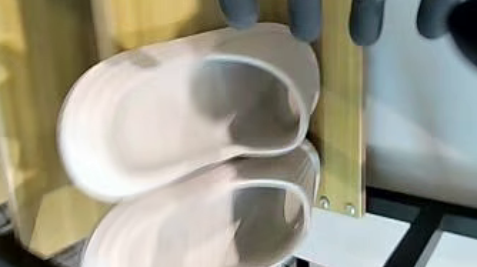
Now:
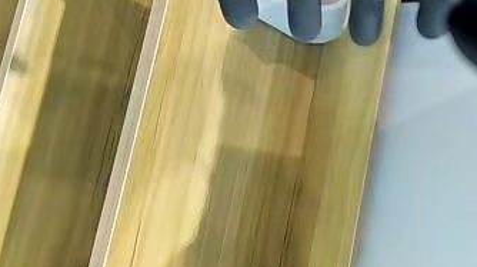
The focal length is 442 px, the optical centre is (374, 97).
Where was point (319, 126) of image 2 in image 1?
out of view
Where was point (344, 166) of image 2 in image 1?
out of view
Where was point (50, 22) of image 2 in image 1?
out of view
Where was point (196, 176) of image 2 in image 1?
out of view
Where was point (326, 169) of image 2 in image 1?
out of view
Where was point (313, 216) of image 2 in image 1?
out of view
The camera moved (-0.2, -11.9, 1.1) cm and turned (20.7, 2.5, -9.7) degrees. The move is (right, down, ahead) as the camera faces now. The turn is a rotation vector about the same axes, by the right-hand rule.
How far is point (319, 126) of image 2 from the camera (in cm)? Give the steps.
Match in image 1: out of view, so can't triangulate
Depth by eye ≈ 49.1 cm
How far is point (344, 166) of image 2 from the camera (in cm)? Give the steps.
Match in image 1: out of view, so can't triangulate
Depth by eye ≈ 47.1 cm
